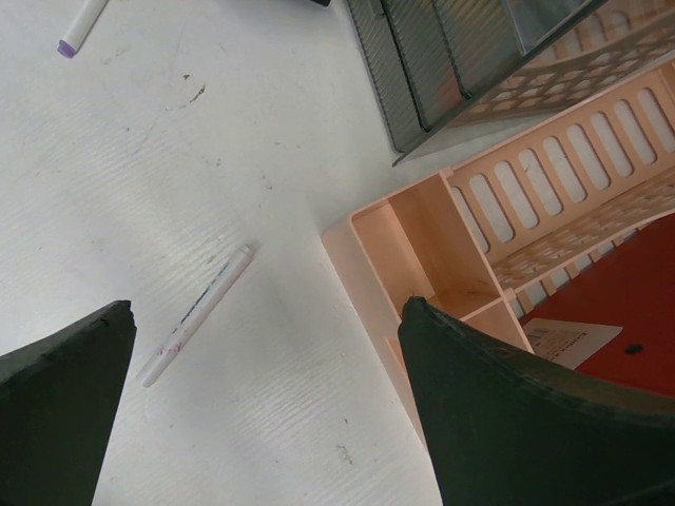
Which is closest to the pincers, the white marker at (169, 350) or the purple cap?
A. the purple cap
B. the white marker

B

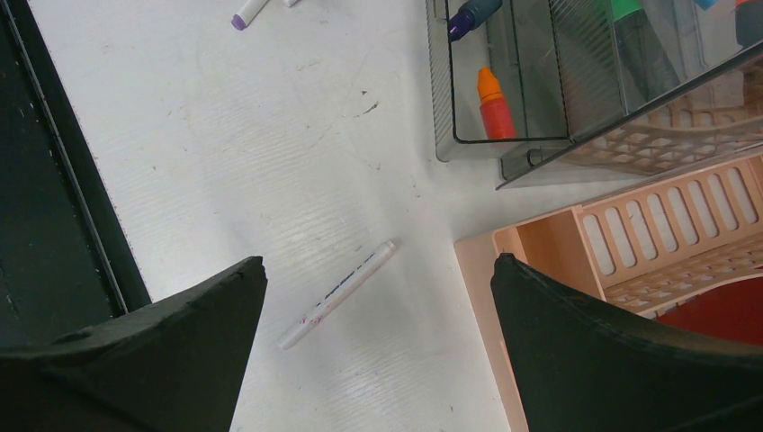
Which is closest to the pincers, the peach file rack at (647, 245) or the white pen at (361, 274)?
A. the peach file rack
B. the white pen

B

